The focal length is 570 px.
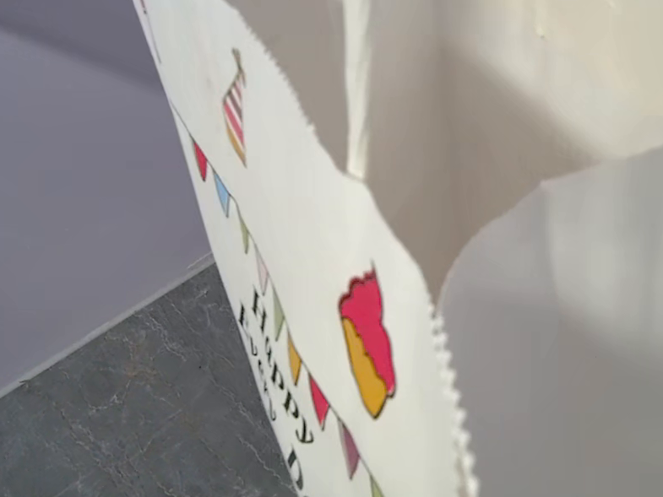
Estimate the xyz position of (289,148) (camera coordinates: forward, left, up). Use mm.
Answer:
(95, 6, 14)

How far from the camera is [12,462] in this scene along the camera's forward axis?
0.439 m

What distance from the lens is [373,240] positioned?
0.071m

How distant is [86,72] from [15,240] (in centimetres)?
12.6

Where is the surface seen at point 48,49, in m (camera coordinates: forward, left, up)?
(0.437, 0.181, 0.118)

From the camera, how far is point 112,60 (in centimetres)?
45.5

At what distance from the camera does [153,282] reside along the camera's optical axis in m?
0.521

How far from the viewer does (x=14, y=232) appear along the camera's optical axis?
0.467 metres

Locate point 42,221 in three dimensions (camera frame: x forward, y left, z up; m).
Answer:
(0.472, 0.208, 0.014)

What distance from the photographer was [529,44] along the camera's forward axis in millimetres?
182

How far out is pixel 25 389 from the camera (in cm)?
48.8

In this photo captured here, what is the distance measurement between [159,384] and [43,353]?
0.120 m

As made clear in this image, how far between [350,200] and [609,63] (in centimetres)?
11.3

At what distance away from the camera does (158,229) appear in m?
0.511

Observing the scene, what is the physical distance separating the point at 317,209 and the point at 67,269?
1.472 ft

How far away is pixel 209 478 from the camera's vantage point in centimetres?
37.4

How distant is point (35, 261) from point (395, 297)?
1.539ft
